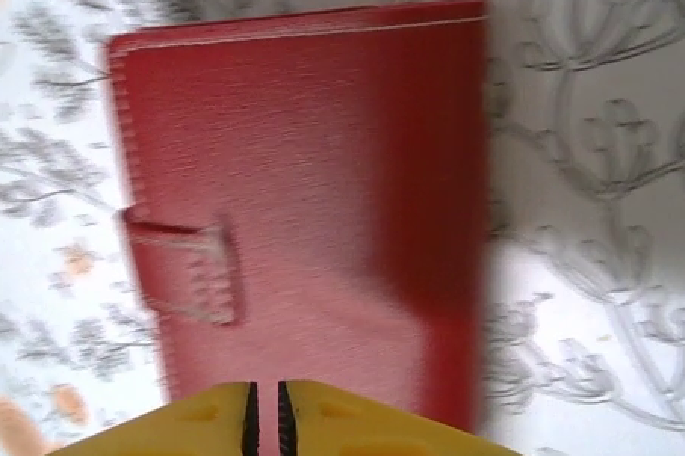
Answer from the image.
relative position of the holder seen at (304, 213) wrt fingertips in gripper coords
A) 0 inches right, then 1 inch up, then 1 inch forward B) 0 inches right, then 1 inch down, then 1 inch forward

A)

